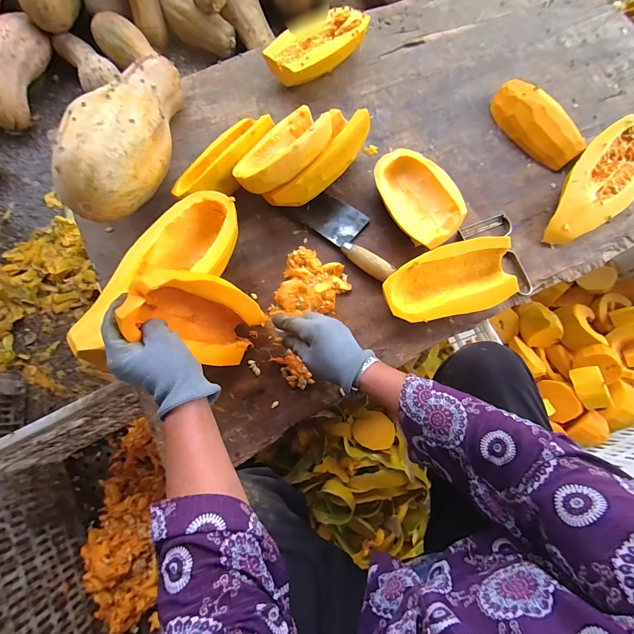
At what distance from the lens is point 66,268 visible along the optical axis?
0.837 meters

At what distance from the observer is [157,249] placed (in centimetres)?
47.7

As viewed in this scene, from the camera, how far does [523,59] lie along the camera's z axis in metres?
0.677

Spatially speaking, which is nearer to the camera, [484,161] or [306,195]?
[306,195]

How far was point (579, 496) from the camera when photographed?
0.232 meters

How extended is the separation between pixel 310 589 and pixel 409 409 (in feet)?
0.726

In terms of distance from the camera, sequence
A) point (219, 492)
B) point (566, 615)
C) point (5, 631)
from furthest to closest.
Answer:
point (5, 631)
point (219, 492)
point (566, 615)

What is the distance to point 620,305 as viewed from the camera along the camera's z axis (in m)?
0.690

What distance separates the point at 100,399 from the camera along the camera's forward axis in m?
0.508

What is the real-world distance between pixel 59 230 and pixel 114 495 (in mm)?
710

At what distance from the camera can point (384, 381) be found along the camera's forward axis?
364 millimetres

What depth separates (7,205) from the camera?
915 mm

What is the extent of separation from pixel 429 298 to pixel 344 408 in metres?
0.244

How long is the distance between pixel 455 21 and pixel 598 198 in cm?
51.8

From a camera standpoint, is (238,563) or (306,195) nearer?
(238,563)

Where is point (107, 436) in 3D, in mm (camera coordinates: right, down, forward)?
(-490, 279, 738)

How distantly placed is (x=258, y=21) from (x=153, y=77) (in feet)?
2.267

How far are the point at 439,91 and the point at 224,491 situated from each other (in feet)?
2.585

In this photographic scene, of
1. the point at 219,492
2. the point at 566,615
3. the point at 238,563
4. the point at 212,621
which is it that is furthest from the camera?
the point at 219,492

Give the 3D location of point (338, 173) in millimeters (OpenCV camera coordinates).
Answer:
(36, -237, 521)

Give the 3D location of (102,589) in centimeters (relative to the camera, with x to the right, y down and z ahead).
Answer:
(-42.6, 54.0, 62.6)

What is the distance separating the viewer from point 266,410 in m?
0.474

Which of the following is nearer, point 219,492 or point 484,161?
point 219,492
